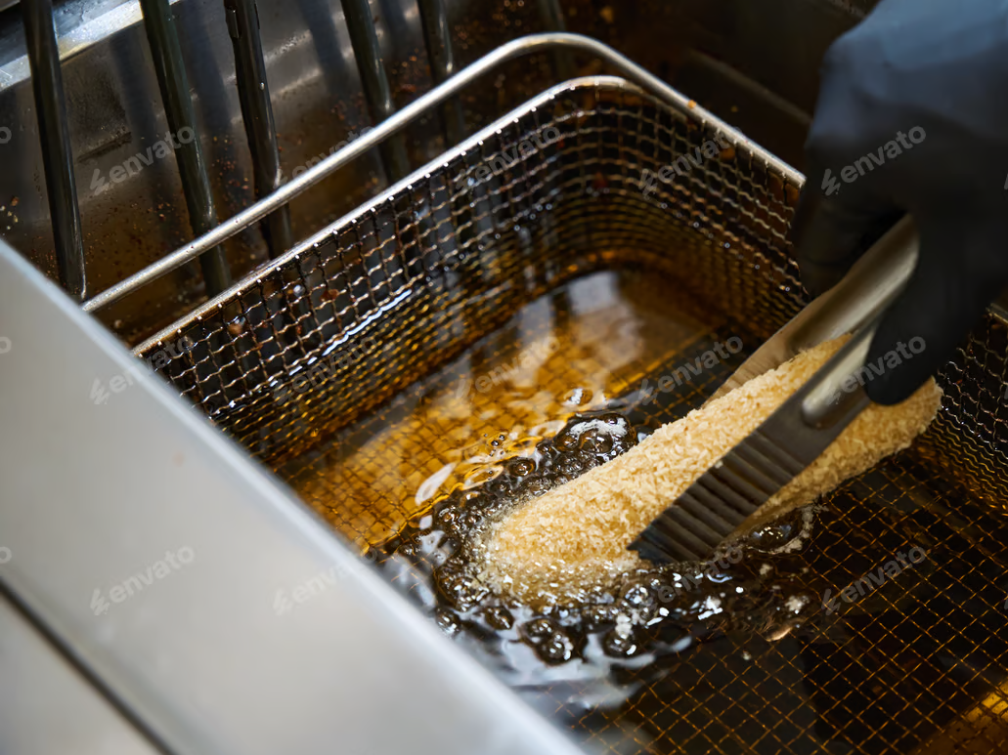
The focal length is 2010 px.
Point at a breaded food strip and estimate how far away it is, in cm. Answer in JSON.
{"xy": [667, 469], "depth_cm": 61.1}
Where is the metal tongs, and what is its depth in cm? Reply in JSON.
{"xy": [794, 414], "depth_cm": 56.7}
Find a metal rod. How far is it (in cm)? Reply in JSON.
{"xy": [414, 115], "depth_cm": 63.5}
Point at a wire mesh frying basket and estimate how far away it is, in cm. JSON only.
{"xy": [983, 443], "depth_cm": 65.3}
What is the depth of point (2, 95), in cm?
59.9
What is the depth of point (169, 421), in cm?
47.0
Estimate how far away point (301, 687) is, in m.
0.44
